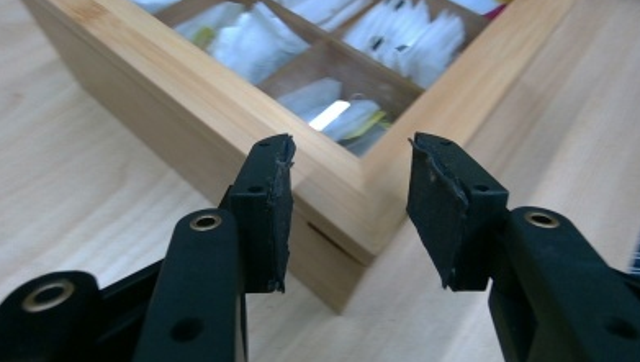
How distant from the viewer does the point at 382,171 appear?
0.116 meters

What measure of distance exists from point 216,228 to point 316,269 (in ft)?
0.270

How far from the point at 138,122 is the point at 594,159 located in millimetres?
287

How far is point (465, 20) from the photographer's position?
0.184 m

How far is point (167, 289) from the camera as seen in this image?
0.058 m

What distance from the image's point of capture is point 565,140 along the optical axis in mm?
241

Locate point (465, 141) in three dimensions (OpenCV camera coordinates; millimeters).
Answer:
(53, -14, 126)

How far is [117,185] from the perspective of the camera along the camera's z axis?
0.201 meters

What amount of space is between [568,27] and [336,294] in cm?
32.8

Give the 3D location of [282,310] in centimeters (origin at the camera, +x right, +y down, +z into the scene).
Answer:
(-1.8, 6.3, 17.3)

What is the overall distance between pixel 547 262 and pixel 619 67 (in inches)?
12.92

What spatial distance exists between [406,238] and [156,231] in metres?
0.135

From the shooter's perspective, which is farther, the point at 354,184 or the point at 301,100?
the point at 301,100

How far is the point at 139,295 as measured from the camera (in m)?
0.068

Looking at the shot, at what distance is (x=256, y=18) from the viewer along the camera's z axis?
17.0 centimetres

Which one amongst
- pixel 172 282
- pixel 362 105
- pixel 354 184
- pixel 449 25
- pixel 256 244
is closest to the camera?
pixel 172 282

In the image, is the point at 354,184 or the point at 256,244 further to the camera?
the point at 354,184

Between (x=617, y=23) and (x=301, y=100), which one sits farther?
(x=617, y=23)

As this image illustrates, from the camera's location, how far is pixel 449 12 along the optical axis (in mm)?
186

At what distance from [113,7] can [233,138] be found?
90 millimetres

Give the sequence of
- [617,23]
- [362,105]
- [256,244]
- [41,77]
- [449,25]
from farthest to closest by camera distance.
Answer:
[617,23] → [41,77] → [449,25] → [362,105] → [256,244]

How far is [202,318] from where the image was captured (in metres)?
0.053

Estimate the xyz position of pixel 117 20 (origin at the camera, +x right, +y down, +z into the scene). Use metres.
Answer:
(-0.085, -0.067, 0.147)
